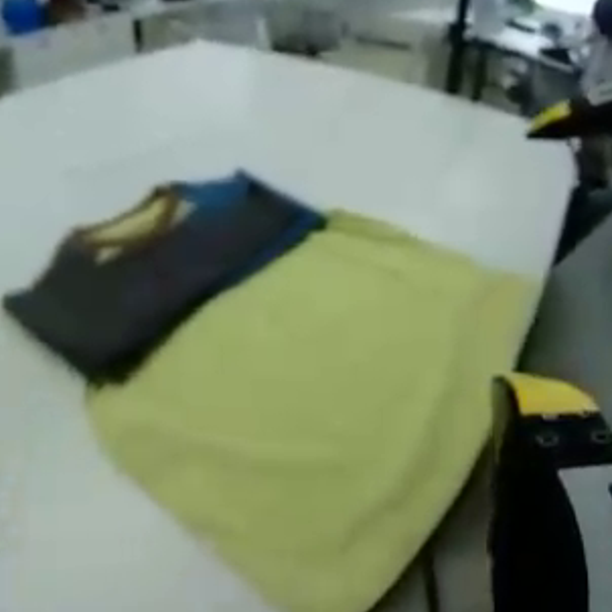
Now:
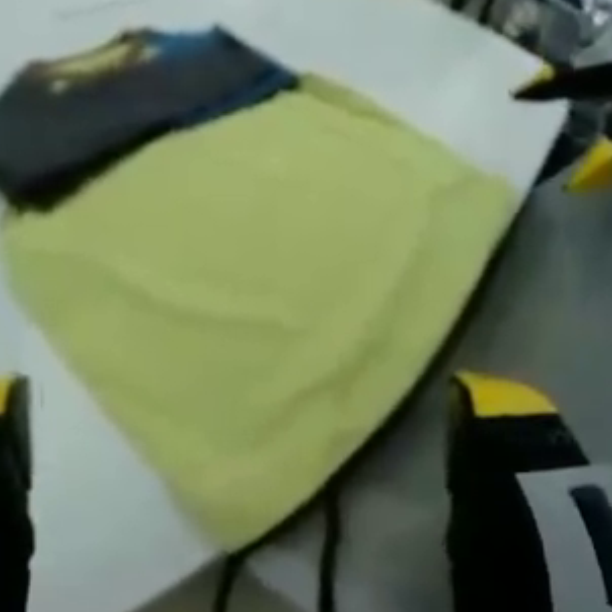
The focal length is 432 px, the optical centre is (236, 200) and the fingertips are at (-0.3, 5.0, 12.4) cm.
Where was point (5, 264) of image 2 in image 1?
[98, 439]
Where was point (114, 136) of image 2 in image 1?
[169, 306]
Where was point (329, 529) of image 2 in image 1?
[429, 600]
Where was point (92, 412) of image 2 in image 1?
[199, 553]
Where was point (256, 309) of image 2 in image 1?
[320, 450]
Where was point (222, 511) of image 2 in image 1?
[319, 611]
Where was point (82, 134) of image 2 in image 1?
[138, 307]
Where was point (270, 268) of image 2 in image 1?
[327, 412]
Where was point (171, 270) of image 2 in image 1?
[244, 427]
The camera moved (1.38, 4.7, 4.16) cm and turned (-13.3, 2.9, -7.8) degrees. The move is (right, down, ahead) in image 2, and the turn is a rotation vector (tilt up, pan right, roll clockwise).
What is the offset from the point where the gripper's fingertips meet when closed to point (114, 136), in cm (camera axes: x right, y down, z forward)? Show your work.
In image 1: (169, 306)
Lens distortion: too large to triangulate
Depth by eye ≈ 32.5 cm
Right of the camera ≈ -9.5 cm
Down from the camera ≈ -5.0 cm
Offset = (right, down, depth) - fingertips = (-9.5, -5.0, 32.5) - (-0.3, 5.0, 12.4) = (-9.2, -10.0, 20.1) cm
Would closing now pinch that exact spot? no
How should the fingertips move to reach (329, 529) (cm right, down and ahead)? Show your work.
In image 1: (429, 600)
Lens distortion: too large to triangulate
Depth by eye ≈ 15.8 cm
Right of the camera ≈ 4.5 cm
Down from the camera ≈ 15.7 cm
Offset = (right, down, depth) - fingertips = (4.5, 15.7, 15.8) - (-0.3, 5.0, 12.4) = (4.8, 10.7, 3.4) cm
Would closing now pinch that exact spot? no
